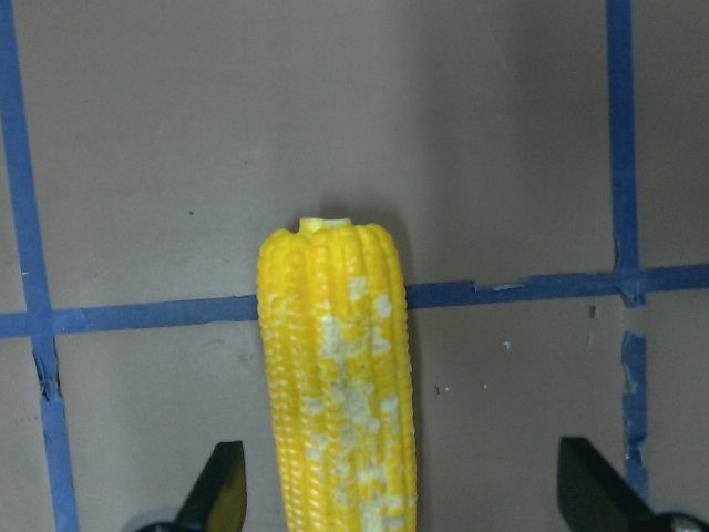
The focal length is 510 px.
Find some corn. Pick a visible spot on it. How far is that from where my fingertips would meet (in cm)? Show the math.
Where the fingertips would meet: pixel (397, 452), depth ≈ 16.0 cm
Corn: pixel (330, 283), depth ≈ 16.0 cm
Forward = object depth - fingertip depth = 16.0 - 16.0 = 0.0 cm
Right of the fingertips ≈ -2.1 cm
Down from the fingertips ≈ -5.3 cm
Total distance = √(forward² + right² + down²) = √(0.0² + (-2.1)² + (-5.3)²) = 5.7 cm
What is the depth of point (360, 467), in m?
0.17
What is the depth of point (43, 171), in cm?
20.1
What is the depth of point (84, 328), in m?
0.21
